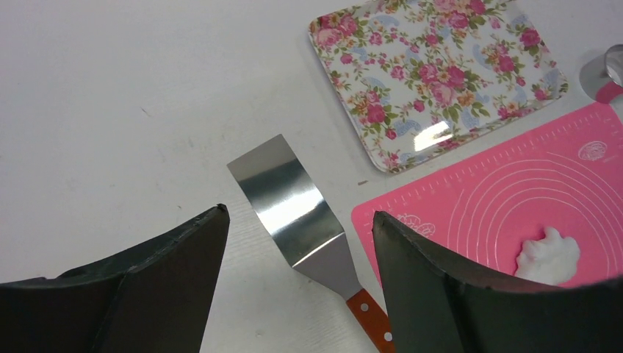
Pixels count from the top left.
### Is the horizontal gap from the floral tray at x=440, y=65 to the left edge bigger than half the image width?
yes

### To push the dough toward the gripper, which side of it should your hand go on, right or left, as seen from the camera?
right

